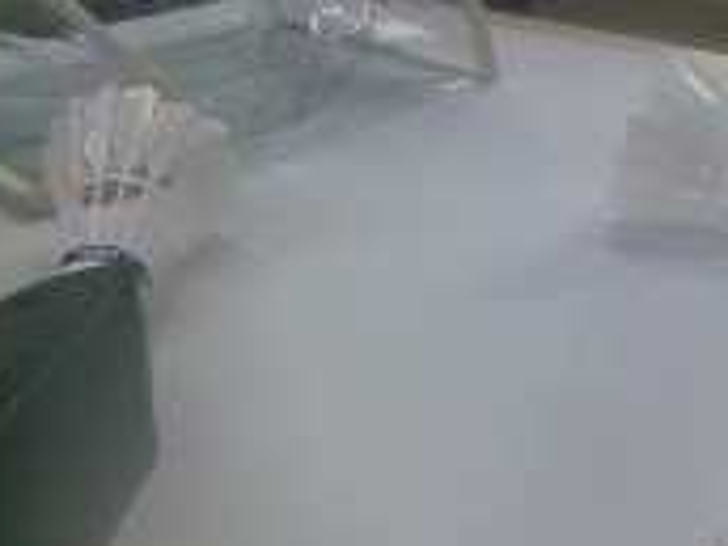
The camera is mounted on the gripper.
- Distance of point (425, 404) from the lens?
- I'd estimate 24.1 cm.
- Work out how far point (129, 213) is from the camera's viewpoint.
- 29.8 cm or so.
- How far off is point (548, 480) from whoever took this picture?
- Roughly 21.0 cm from the viewpoint.
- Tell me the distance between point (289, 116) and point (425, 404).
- I get 23.8 cm.
